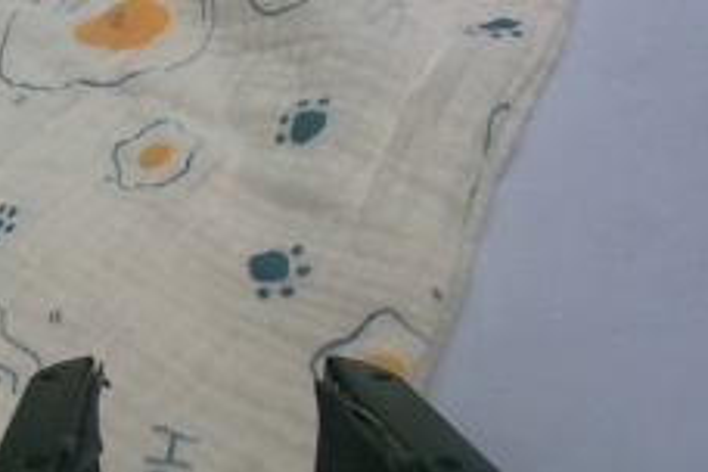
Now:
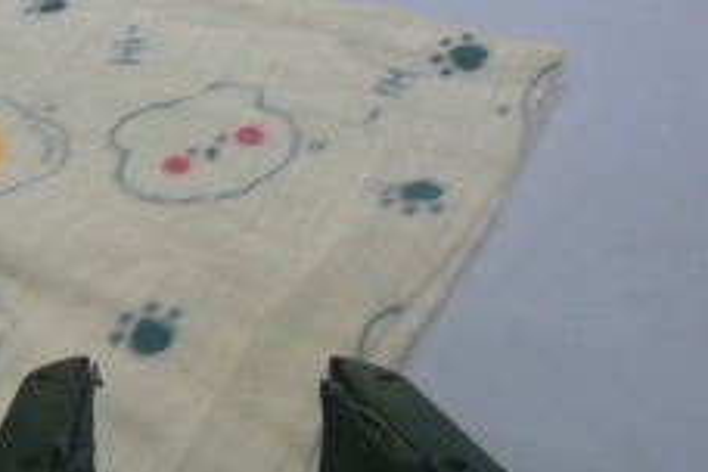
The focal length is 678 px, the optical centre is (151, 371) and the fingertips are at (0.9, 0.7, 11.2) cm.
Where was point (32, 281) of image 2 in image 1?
[210, 112]
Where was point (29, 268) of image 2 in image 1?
[206, 103]
